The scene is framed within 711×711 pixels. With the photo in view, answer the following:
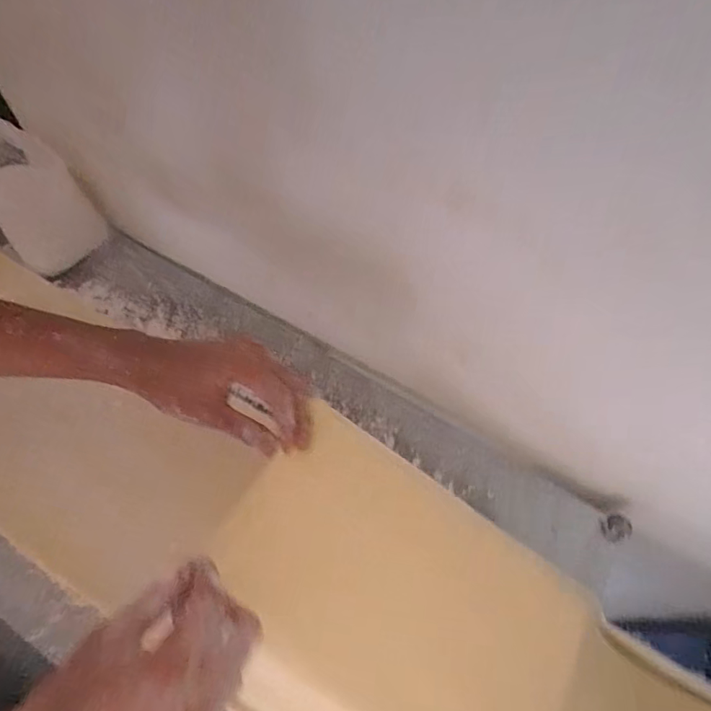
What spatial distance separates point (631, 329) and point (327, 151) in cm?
29.7

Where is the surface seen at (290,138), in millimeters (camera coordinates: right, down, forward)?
(-45, -152, 349)

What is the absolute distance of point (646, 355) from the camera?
0.43 metres

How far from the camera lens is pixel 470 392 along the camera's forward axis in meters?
0.51

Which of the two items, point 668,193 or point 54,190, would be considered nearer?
point 668,193

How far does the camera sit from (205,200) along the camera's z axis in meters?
0.49

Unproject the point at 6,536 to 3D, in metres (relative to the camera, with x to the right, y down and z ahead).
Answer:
(-0.324, 0.169, 0.438)

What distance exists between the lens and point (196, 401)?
0.36m

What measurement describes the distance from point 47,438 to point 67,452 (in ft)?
0.10

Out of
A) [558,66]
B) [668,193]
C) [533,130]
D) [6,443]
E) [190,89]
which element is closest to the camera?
[558,66]

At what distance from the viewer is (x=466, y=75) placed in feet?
0.62

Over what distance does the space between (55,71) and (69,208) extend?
0.535ft

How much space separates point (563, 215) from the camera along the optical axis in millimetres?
326

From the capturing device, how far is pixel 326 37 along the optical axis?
221mm

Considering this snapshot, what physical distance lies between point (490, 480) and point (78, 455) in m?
0.42

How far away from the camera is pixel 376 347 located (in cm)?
52.9

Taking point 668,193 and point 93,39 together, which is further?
point 93,39

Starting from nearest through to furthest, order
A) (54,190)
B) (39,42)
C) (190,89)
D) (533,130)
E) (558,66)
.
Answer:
(558,66)
(533,130)
(190,89)
(39,42)
(54,190)

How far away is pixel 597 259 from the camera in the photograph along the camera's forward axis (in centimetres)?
36.8

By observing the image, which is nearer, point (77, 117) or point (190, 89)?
point (190, 89)

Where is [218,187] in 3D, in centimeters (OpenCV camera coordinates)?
(-12.9, -15.9, 46.6)

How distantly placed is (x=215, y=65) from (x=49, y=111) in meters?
0.27

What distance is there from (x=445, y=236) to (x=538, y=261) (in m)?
0.08
